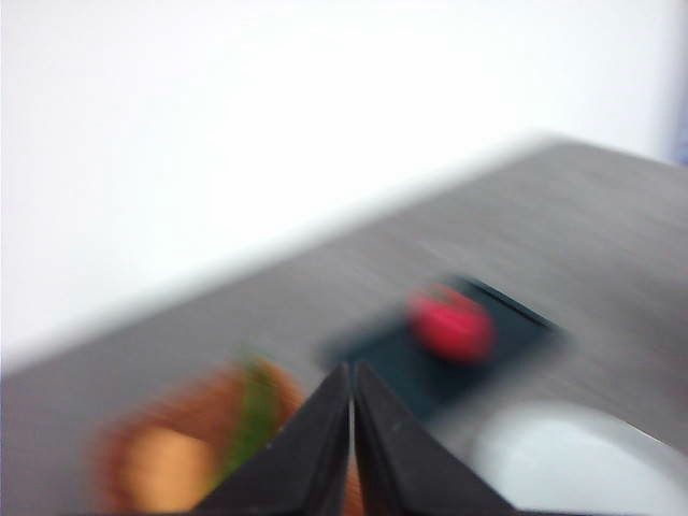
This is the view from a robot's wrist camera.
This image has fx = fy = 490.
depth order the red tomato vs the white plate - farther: the red tomato
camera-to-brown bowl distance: 51.5 centimeters
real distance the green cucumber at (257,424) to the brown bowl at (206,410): 6.7 centimeters
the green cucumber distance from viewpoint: 48.4 centimeters
